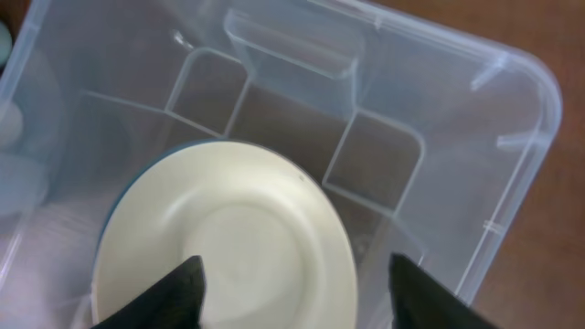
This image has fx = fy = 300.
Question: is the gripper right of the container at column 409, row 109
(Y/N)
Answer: N.

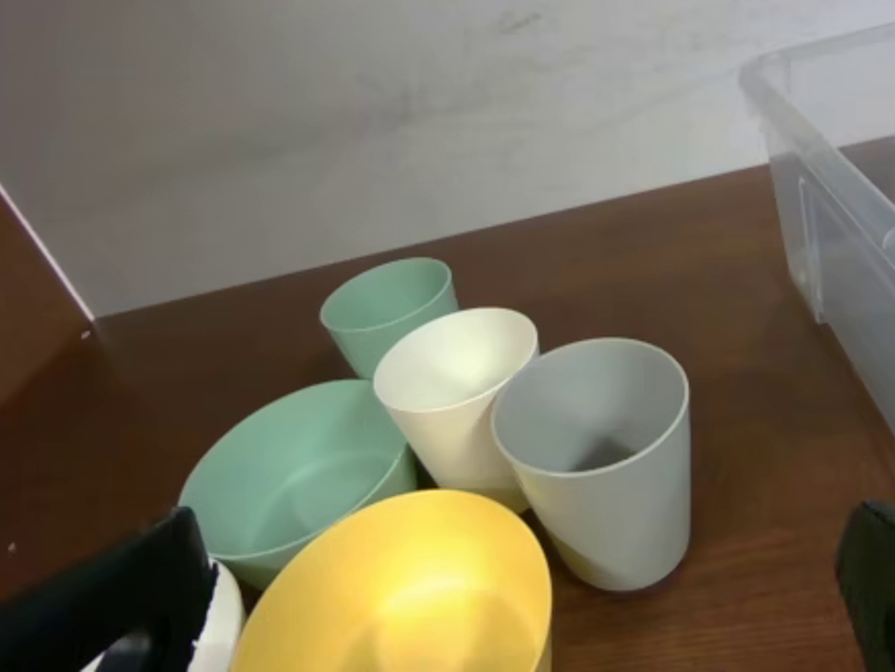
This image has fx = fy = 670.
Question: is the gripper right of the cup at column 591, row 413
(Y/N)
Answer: N.

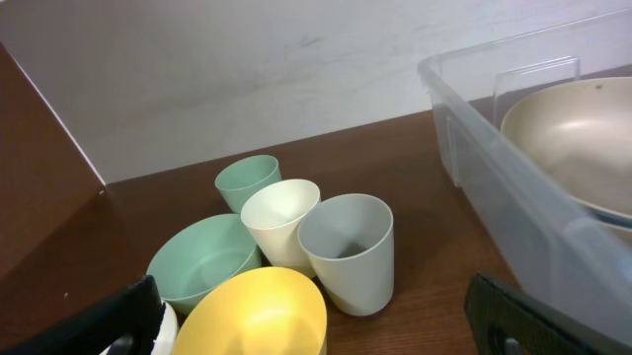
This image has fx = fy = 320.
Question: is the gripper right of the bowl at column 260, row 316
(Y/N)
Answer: Y.

